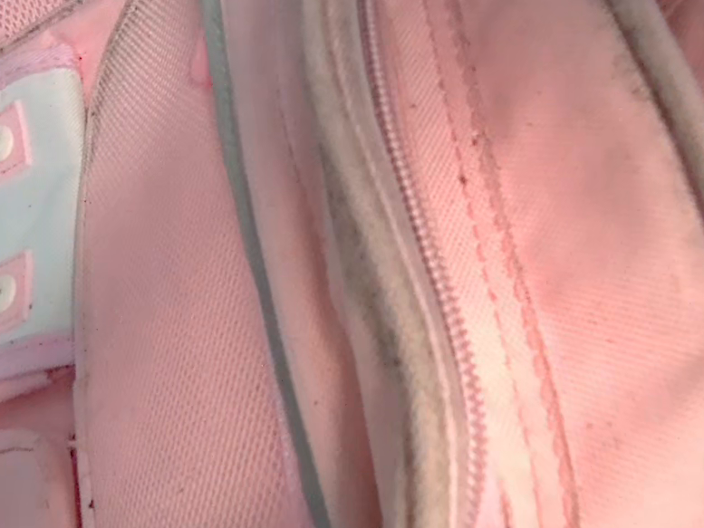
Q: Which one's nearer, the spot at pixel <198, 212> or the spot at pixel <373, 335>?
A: the spot at pixel <373, 335>
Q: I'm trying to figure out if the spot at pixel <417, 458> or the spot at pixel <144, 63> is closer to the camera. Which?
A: the spot at pixel <417, 458>
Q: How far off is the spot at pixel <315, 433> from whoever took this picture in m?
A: 0.103 m
